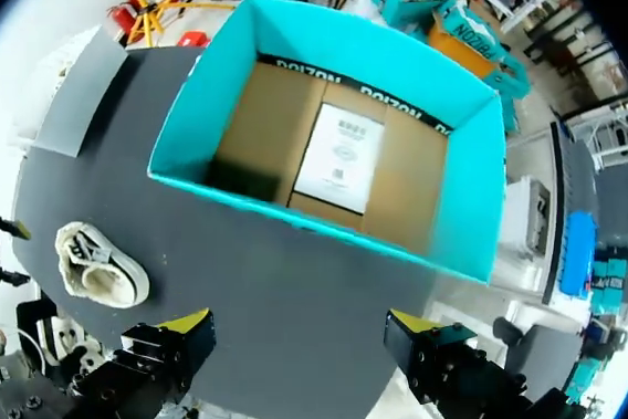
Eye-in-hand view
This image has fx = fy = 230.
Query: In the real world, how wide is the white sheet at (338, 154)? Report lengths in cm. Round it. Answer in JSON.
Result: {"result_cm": 11}
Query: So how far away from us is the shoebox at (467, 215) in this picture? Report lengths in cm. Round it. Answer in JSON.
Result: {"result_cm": 28}
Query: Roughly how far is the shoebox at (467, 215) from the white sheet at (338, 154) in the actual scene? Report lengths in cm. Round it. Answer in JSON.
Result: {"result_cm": 22}
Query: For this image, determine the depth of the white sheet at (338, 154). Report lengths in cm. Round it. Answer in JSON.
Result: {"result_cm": 35}
